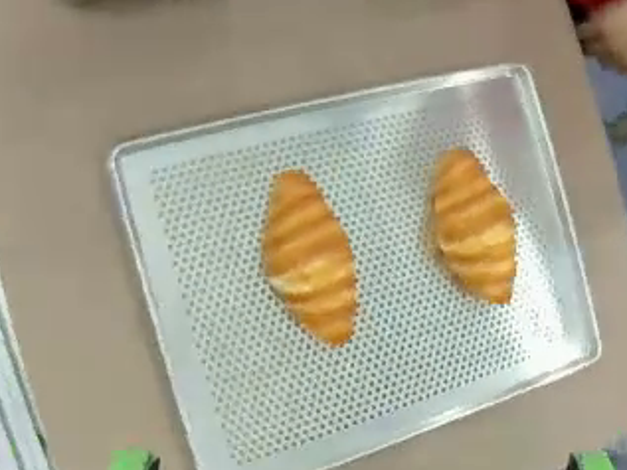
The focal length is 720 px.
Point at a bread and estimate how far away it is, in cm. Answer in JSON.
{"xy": [309, 263], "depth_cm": 56.0}
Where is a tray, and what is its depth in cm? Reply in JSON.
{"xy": [277, 407], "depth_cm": 59.2}
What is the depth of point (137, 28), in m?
0.57
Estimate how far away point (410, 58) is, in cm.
65.2
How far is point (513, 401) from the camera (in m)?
0.67
